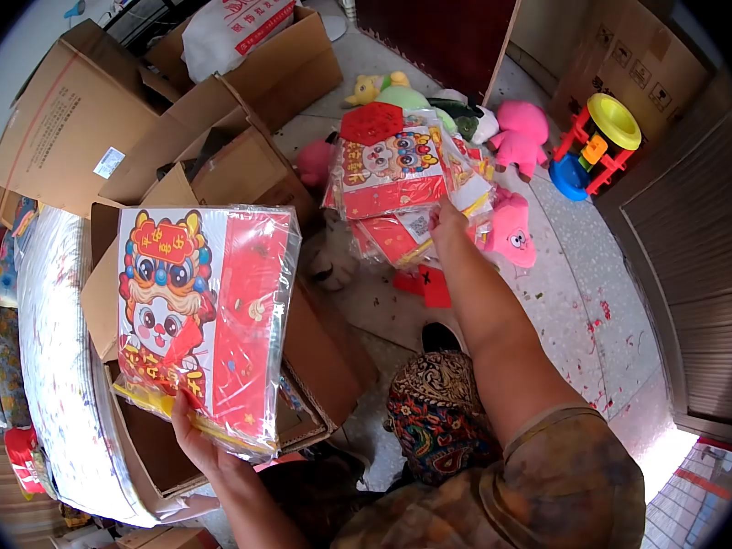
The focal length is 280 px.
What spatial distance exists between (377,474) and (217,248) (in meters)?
0.715

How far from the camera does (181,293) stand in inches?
9.35

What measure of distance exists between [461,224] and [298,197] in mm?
366

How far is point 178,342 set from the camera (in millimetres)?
236

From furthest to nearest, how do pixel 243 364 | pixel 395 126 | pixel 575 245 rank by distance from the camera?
pixel 575 245 → pixel 395 126 → pixel 243 364

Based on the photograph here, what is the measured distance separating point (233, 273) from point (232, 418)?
0.137m

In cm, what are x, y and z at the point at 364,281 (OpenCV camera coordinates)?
(-0.5, 2.0, 73.9)

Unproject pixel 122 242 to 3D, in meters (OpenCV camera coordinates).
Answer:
(-0.286, -0.042, 0.237)

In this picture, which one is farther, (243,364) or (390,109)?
(390,109)

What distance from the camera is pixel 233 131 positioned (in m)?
0.631

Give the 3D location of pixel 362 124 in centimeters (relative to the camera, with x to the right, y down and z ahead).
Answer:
(-0.7, -36.2, 61.2)

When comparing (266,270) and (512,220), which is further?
(512,220)

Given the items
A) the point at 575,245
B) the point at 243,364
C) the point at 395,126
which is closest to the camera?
the point at 243,364

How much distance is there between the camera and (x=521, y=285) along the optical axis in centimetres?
66.3

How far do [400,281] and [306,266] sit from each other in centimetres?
22.8

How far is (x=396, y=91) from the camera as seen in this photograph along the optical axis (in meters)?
0.637

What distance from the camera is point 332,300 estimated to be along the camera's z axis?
0.717m

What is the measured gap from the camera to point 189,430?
0.213 m

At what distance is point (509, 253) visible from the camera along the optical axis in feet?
2.039

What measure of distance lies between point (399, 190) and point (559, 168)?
22.96 inches

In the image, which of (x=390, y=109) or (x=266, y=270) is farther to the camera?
(x=390, y=109)

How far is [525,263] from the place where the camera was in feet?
2.030

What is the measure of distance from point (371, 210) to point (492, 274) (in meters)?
0.290
